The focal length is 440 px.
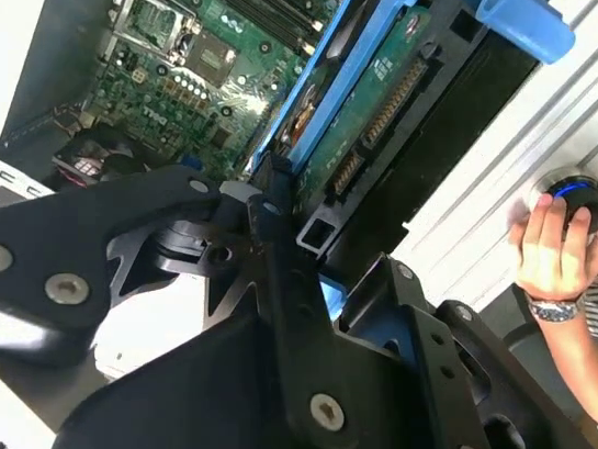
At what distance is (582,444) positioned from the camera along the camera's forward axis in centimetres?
8.8

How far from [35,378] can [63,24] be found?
333 millimetres

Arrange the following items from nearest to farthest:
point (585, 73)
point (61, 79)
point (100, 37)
1. point (61, 79)
2. point (100, 37)
3. point (585, 73)

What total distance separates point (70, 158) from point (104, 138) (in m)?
0.06

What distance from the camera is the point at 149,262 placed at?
3.97 inches

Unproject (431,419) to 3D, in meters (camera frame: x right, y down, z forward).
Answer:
(0.022, 0.032, 0.072)

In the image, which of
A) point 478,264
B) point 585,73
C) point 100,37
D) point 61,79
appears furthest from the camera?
point 478,264

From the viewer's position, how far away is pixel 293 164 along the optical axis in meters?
0.15

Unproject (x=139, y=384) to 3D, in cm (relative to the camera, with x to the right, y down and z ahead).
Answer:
(-2.3, 2.3, 6.1)

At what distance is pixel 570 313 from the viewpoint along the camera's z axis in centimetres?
54.2

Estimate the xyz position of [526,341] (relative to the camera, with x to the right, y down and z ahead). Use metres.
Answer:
(0.349, 0.180, 0.674)

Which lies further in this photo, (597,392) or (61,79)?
(597,392)

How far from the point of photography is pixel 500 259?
1.801ft

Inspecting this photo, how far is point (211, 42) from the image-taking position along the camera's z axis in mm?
412

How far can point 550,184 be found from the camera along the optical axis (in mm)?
483

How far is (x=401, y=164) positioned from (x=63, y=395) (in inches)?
3.75

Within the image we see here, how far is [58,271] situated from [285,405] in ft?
0.14

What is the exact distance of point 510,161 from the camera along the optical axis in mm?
485

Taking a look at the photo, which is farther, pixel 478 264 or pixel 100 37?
pixel 478 264

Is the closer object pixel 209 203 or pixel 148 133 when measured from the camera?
pixel 209 203

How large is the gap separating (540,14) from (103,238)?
103 millimetres

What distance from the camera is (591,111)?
45.5 cm

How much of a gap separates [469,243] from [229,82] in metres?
0.34
